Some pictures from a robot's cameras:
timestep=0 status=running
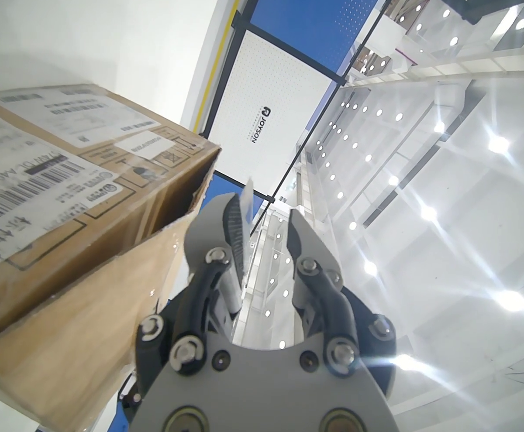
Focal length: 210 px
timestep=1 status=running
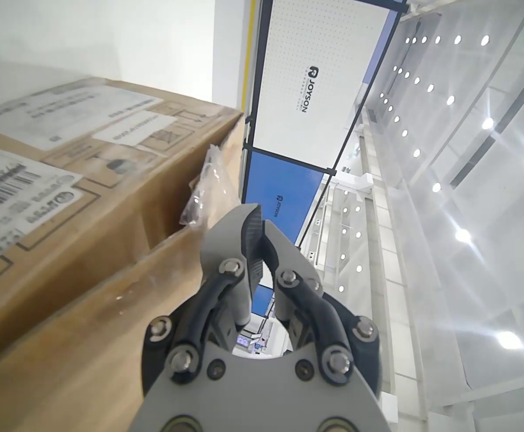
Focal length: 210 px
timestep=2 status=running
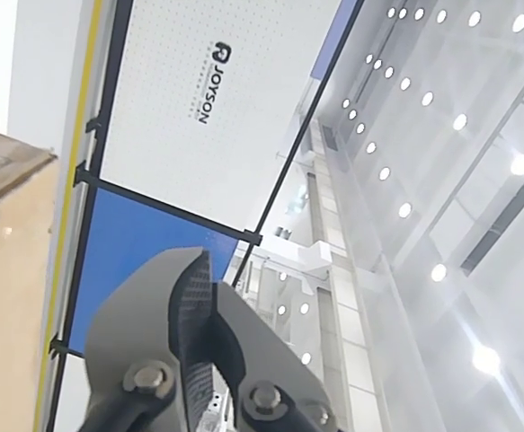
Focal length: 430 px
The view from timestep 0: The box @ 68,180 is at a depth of 117 mm.
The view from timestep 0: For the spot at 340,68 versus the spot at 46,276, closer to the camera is the spot at 46,276.
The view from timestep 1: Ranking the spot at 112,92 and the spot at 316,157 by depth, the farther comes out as the spot at 316,157.
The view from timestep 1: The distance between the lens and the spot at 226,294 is 83 mm.
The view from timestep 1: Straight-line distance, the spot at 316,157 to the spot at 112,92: 2378 mm.
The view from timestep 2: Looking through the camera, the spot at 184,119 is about 2356 mm away.
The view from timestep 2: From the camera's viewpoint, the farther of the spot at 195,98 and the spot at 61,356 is the spot at 61,356.
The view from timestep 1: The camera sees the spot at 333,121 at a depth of 2095 mm.
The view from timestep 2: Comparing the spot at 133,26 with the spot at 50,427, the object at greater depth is the spot at 50,427.
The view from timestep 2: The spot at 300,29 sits 2180 mm from the camera.
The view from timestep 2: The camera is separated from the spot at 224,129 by 2366 mm.
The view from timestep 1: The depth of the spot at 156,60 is 269 mm.
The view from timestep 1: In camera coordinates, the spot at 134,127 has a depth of 136 mm.
